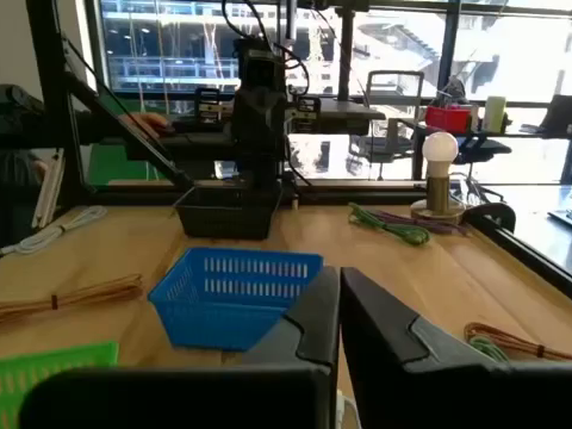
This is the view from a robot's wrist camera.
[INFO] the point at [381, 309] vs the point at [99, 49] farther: The point at [99, 49].
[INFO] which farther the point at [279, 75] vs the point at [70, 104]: The point at [70, 104].
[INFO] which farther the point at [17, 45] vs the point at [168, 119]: The point at [17, 45].
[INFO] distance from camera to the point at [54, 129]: 708 millimetres.
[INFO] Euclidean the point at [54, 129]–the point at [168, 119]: 551 millimetres.
